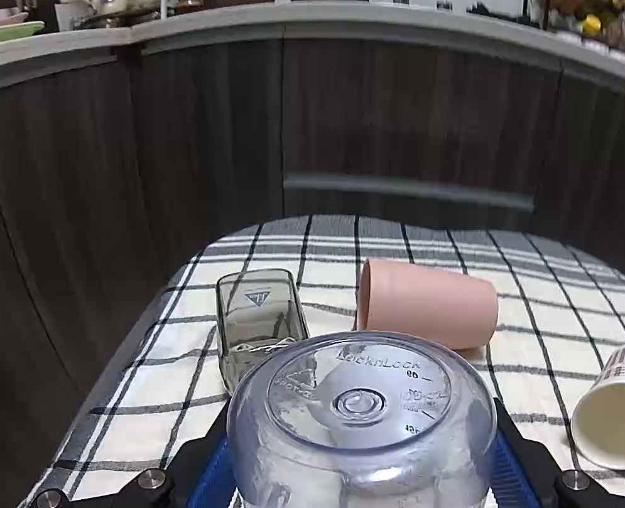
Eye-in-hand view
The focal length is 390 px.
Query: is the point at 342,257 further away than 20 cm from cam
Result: Yes.
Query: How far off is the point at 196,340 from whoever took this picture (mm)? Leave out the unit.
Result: 315
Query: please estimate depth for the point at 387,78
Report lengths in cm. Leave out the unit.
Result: 72.4
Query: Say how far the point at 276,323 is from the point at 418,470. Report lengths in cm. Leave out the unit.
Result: 19.3
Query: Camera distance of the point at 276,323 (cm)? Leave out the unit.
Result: 25.4
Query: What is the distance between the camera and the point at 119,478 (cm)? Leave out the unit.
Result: 19.4
